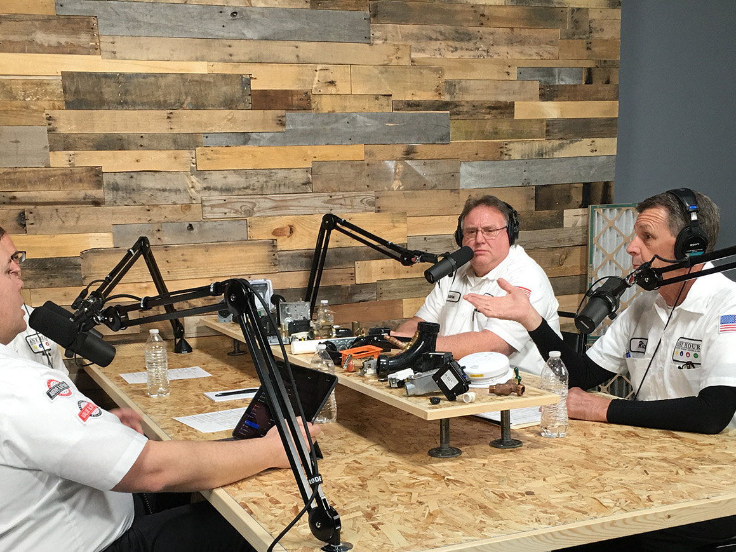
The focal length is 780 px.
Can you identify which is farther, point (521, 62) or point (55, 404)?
point (521, 62)

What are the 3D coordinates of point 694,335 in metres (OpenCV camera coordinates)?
(1.03, 0.19, 2.49)

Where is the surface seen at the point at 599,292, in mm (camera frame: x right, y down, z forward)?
(636, 46, 2163)

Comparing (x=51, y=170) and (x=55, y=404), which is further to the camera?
(x=51, y=170)

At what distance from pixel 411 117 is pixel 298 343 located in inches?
72.2

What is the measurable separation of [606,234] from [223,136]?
2.32 meters

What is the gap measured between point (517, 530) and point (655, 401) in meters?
0.92

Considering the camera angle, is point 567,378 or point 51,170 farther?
point 51,170

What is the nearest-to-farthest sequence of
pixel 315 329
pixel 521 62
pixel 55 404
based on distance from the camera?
pixel 55 404 < pixel 315 329 < pixel 521 62

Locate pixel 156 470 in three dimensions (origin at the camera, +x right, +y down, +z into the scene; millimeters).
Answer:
(-485, 445, 1768)

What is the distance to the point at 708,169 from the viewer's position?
5072 mm

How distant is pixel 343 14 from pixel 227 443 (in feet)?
9.56

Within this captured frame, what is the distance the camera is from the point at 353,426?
2.49 meters

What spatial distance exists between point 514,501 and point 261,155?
109 inches

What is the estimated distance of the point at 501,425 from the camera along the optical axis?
2216 mm

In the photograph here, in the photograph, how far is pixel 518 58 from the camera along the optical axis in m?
4.59

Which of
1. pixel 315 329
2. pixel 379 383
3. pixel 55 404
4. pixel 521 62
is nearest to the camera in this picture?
pixel 55 404

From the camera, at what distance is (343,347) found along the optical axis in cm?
281

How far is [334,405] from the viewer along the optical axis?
2554 mm

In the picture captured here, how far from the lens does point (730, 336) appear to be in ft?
7.48

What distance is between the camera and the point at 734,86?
5077mm

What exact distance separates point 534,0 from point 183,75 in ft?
6.91

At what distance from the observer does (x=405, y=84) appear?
437 centimetres
